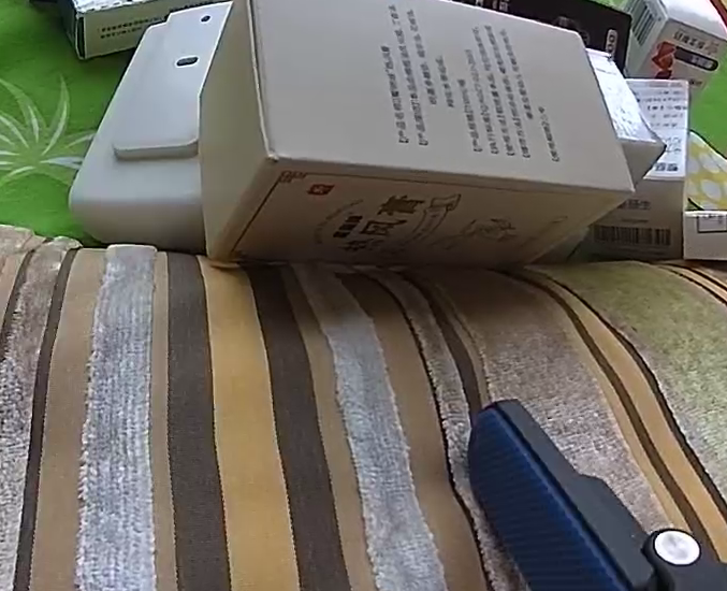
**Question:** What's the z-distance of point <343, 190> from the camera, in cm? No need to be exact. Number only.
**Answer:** 13

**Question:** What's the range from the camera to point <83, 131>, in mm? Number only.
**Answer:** 209

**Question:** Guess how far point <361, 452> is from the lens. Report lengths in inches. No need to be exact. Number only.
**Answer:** 4

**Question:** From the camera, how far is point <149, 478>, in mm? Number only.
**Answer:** 98

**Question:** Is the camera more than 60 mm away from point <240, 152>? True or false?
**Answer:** True

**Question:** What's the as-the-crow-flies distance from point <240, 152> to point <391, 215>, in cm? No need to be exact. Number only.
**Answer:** 3

